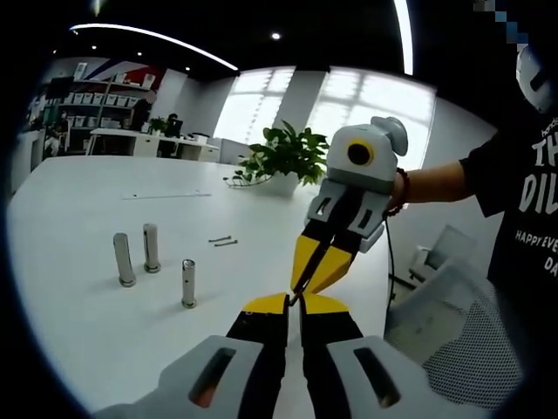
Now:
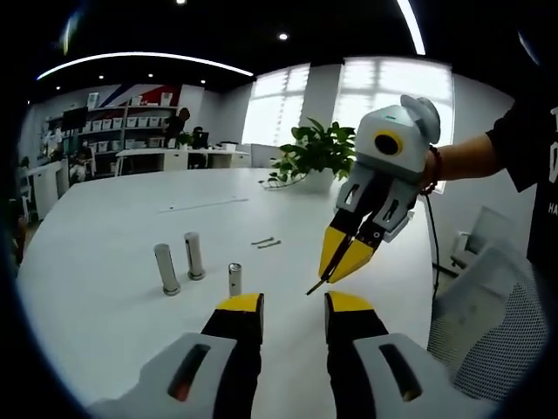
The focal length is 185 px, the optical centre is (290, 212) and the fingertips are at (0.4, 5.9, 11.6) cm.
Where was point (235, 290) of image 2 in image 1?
[189, 287]
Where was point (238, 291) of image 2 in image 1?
[192, 289]
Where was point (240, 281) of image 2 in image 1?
[193, 278]
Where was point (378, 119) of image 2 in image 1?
[355, 131]
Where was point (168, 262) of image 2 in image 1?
[126, 252]
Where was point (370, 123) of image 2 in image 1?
[347, 135]
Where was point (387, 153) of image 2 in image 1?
[360, 163]
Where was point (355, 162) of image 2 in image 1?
[326, 175]
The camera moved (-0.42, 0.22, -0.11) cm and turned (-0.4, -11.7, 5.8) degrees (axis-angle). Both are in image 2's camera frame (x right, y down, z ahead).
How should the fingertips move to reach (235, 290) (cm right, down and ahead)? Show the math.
Match in image 1: (189, 287)
Lens distortion: too large to triangulate
Estimated depth ≈ 18.0 cm
Right of the camera ≈ -5.8 cm
Down from the camera ≈ 8.4 cm
From the fingertips = (right, down, depth) − fingertips = (-5.8, 8.4, 18.0) − (0.4, 5.9, 11.6) = (-6.2, 2.5, 6.4) cm
Between the fingers? no
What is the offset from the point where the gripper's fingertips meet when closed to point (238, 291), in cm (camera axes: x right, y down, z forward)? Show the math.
Match in image 1: (192, 289)
Lens distortion: too large to triangulate
Estimated depth ≈ 18.3 cm
Right of the camera ≈ -5.6 cm
Down from the camera ≈ 8.6 cm
From the fingertips = (right, down, depth) − fingertips = (-5.6, 8.6, 18.3) − (0.4, 5.9, 11.6) = (-6.0, 2.7, 6.7) cm
Between the fingers? no
